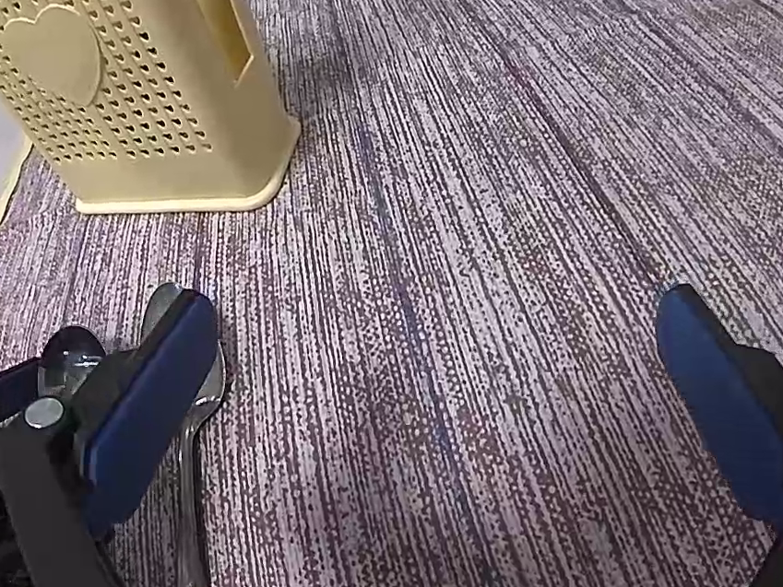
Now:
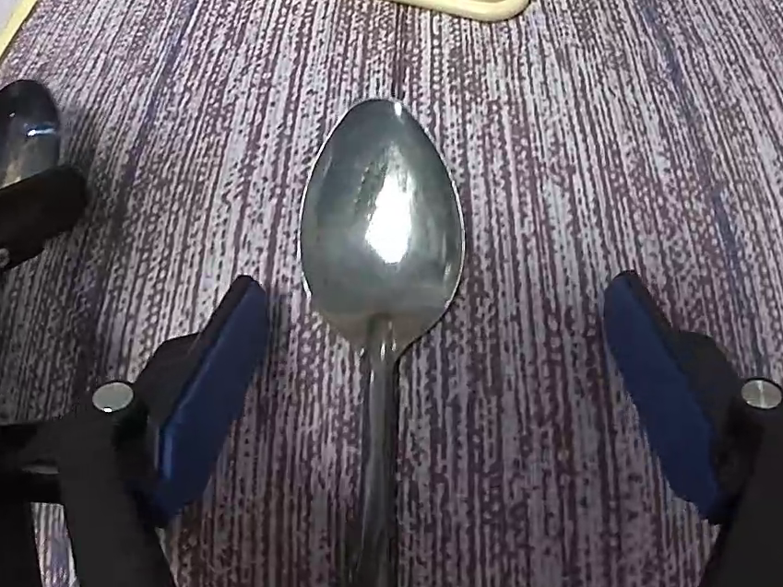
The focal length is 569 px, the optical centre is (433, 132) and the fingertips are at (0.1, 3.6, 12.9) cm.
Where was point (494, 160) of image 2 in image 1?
[251, 304]
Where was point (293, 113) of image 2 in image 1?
[140, 302]
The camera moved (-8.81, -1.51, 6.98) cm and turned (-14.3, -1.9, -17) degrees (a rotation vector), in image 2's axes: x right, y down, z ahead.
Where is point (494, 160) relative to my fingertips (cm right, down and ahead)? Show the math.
Same point in image 1: (251, 304)
Lens distortion: too large to triangulate
Depth ≈ 14.6 cm
Right of the camera = (x - centre x) · depth / focal length = (494 - 433) · 14.6 / 569 = 1.6 cm
Down from the camera = (y - centre y) · depth / focal length = (160 - 132) · 14.6 / 569 = 0.7 cm
Offset = (right, down, depth) - fingertips = (1.6, 0.7, 14.6) - (0.1, 3.6, 12.9) = (1.5, -2.9, 1.7) cm
If I closed now, would that point be between the fingertips? no
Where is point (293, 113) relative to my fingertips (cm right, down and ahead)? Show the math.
Same point in image 1: (140, 302)
Lens distortion: too large to triangulate
Depth ≈ 15.6 cm
Right of the camera = (x - centre x) · depth / focal length = (293 - 433) · 15.6 / 569 = -3.8 cm
Down from the camera = (y - centre y) · depth / focal length = (113 - 132) · 15.6 / 569 = -0.5 cm
Offset = (right, down, depth) - fingertips = (-3.8, -0.5, 15.6) - (0.1, 3.6, 12.9) = (-3.9, -4.1, 2.7) cm
If I closed now, would that point be between the fingertips? no
